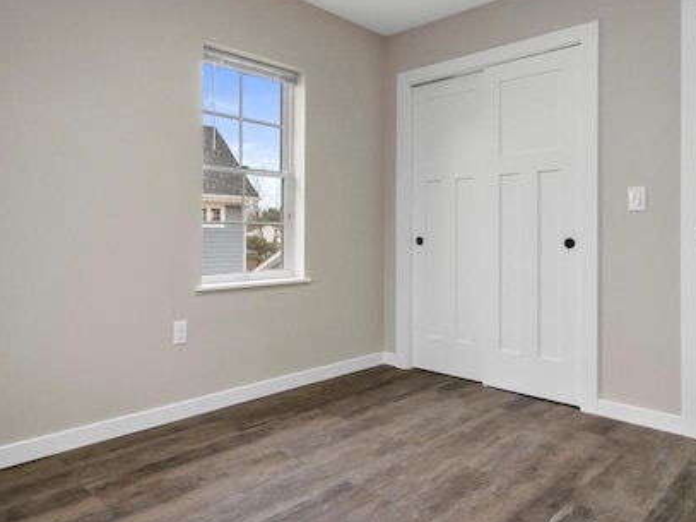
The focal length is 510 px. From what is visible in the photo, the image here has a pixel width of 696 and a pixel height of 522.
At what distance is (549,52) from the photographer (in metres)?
3.04

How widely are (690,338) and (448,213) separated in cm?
163

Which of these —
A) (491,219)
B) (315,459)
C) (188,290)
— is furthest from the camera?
(491,219)

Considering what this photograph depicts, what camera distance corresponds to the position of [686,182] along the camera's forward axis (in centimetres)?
254

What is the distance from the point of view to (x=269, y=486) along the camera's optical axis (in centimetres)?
209

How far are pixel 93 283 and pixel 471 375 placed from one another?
2450mm

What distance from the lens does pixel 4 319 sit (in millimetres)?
2220

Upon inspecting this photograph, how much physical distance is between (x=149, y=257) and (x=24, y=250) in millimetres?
558

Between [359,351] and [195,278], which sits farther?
[359,351]

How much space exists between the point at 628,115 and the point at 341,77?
6.12 feet

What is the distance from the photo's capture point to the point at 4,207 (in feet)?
7.20

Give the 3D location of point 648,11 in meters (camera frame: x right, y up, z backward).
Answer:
(1.59, 1.32, -2.64)

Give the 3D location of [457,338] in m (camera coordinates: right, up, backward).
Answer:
(0.77, -0.54, -3.66)

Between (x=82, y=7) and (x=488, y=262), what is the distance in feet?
8.87

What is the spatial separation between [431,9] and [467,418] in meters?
2.62

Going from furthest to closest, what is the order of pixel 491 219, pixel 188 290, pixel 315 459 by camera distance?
pixel 491 219
pixel 188 290
pixel 315 459

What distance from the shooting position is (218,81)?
301cm

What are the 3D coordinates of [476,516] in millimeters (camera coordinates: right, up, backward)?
(457, -902, -1872)

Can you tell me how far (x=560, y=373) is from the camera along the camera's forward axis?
308 cm

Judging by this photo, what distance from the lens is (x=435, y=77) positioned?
3.64 metres

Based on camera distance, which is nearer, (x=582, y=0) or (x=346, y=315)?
(x=582, y=0)

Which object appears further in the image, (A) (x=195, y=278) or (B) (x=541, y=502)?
(A) (x=195, y=278)

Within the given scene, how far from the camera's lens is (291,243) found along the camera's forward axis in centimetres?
349
